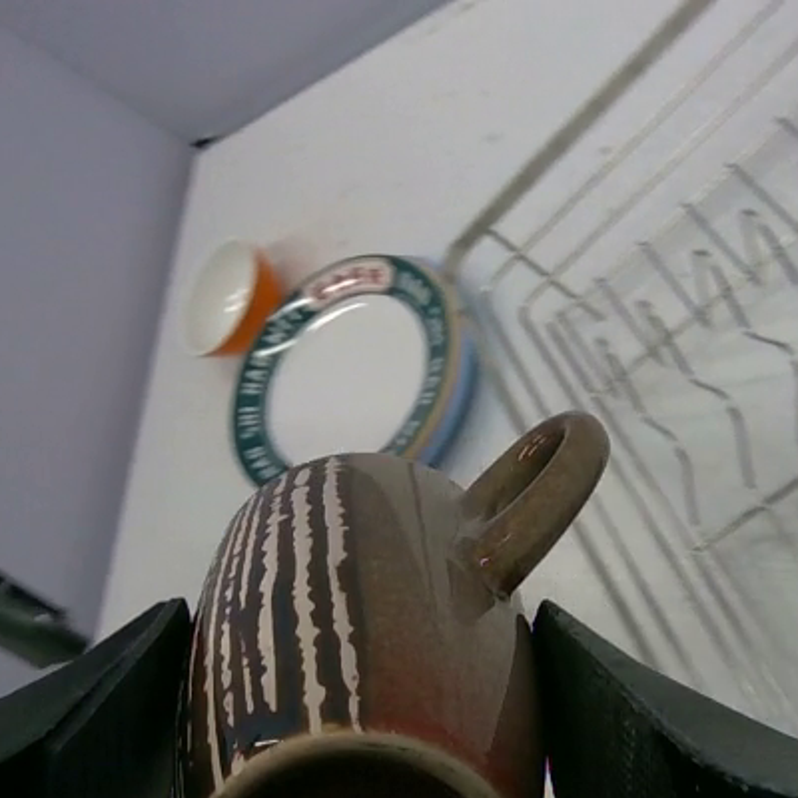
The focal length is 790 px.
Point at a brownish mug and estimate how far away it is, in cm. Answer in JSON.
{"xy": [360, 763], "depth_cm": 9.5}
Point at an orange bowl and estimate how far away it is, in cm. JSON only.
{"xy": [218, 310], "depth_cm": 76.1}
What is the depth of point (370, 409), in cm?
56.8
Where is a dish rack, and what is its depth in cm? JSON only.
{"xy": [769, 330], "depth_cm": 40.3}
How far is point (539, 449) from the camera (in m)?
0.143
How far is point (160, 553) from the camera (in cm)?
78.9
